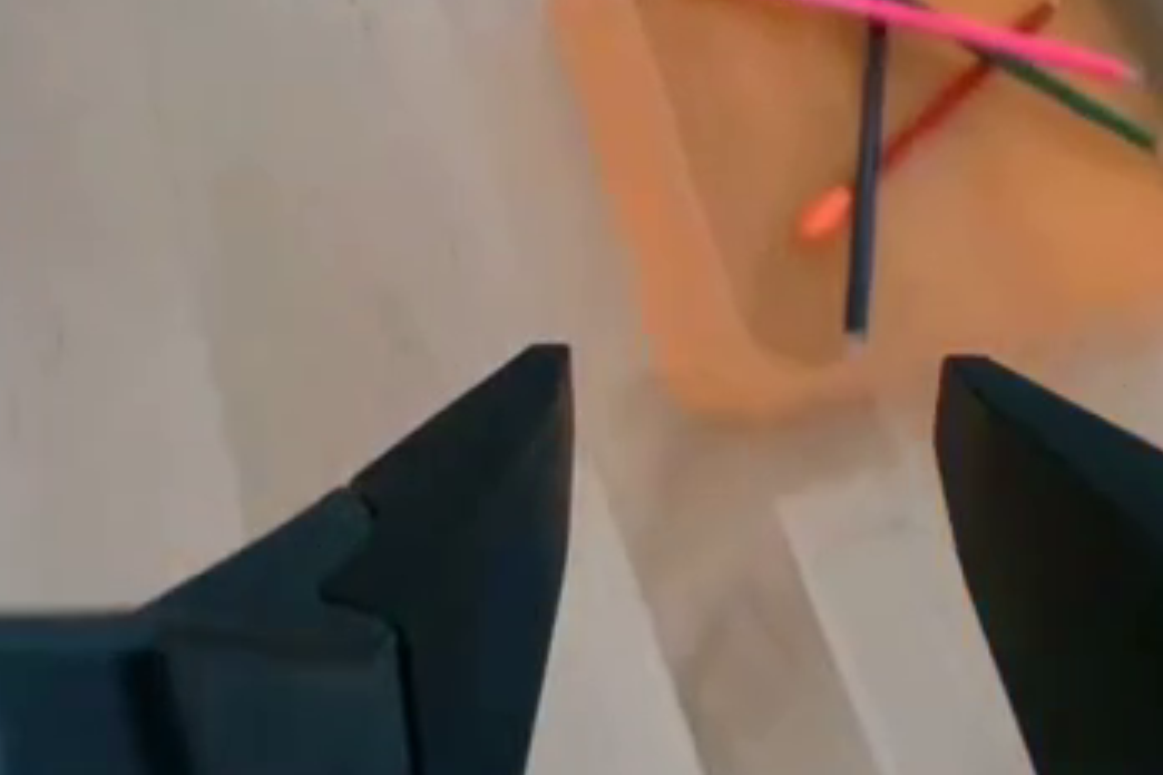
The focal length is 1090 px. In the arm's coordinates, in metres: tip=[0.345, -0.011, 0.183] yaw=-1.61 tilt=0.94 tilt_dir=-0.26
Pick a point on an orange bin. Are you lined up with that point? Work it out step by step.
Orange bin: pixel (1061, 238)
Going straight down, the gripper lands at: (455, 709)
Gap right in the picture ≈ 0.207 m
Gap up in the picture ≈ 0.169 m
Picture right, in the arm's axes = (cos(yaw), sin(yaw)) = (cos(-1.61), sin(-1.61)) = (-0.039, -0.999)
Picture up, in the arm's axes = (-sin(yaw), cos(yaw)) = (0.999, -0.039)
Move = gap right × picture right + gap up × picture up = 0.207 × (-0.039, -0.999) + 0.169 × (0.999, -0.039) = (0.161, -0.213) m
New position = tip + move = (0.345, -0.011) + (0.161, -0.213) = (0.506, -0.224) m
Distance to move = √(0.161² + (-0.213)²) = 0.267 m
Lined up (within 0.02 m)? 0.267 ≥ 0.02, so no
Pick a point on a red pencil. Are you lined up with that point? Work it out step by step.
Red pencil: pixel (830, 205)
Going straight down, the gripper lands at: (455, 709)
Gap right in the picture ≈ 0.108 m
Gap up in the picture ≈ 0.159 m
Picture right, in the arm's axes = (cos(yaw), sin(yaw)) = (cos(-1.61), sin(-1.61)) = (-0.039, -0.999)
Picture up, in the arm's axes = (-sin(yaw), cos(yaw)) = (0.999, -0.039)
Move = gap right × picture right + gap up × picture up = 0.108 × (-0.039, -0.999) + 0.159 × (0.999, -0.039) = (0.155, -0.114) m
New position = tip + move = (0.345, -0.011) + (0.155, -0.114) = (0.500, -0.125) m
Distance to move = √(0.155² + (-0.114)²) = 0.192 m
Lined up (within 0.02 m)? 0.192 ≥ 0.02, so no
